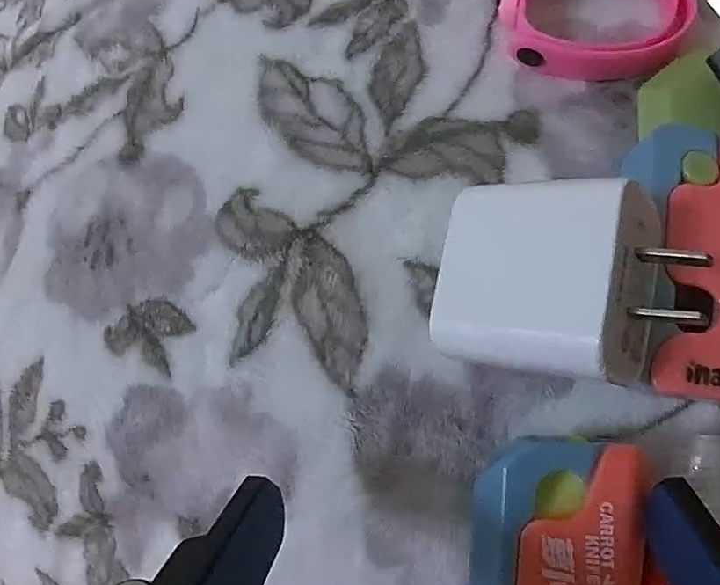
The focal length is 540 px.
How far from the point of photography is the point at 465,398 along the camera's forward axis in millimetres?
134

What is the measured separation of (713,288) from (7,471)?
0.788 feet

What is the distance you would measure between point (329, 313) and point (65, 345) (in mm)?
100

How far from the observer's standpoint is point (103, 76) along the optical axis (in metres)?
0.19

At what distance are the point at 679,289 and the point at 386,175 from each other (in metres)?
0.08

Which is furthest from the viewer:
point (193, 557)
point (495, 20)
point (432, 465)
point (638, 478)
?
point (495, 20)

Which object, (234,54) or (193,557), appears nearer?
(193,557)

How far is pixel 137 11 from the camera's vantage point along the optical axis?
19.4 cm

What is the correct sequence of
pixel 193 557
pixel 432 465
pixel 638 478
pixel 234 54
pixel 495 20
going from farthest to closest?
pixel 234 54, pixel 495 20, pixel 432 465, pixel 638 478, pixel 193 557

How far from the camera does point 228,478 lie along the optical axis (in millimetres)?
146

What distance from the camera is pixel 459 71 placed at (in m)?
0.15

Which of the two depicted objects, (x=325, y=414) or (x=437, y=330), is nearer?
(x=437, y=330)

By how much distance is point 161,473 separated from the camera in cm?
15.1

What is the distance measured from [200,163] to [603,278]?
12.9 centimetres

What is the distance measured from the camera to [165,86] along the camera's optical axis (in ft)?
0.59

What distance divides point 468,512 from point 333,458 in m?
0.04

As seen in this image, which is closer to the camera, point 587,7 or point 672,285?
point 672,285

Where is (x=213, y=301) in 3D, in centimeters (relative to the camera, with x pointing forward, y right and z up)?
(15.7, -4.4, -0.2)

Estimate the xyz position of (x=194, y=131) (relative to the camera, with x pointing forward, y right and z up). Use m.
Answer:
(0.171, -0.057, 0.054)

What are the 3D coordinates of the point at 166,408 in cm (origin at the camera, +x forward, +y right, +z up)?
(15.5, -6.0, -3.3)

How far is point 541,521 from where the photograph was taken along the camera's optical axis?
10.6 centimetres

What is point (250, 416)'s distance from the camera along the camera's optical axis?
0.15 meters

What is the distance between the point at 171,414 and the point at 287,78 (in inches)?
4.32
